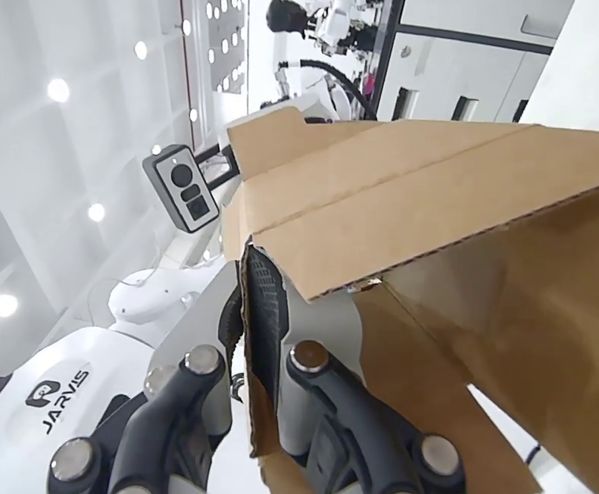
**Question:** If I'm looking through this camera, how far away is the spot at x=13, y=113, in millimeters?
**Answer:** 4123

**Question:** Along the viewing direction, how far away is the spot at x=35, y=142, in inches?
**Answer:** 173.9

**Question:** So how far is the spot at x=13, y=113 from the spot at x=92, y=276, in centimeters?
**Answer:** 243.0

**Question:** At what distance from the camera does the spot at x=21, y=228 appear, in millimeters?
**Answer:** 4308

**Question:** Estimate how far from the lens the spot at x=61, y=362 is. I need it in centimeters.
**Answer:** 39.2

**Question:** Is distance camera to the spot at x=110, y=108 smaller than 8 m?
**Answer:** Yes

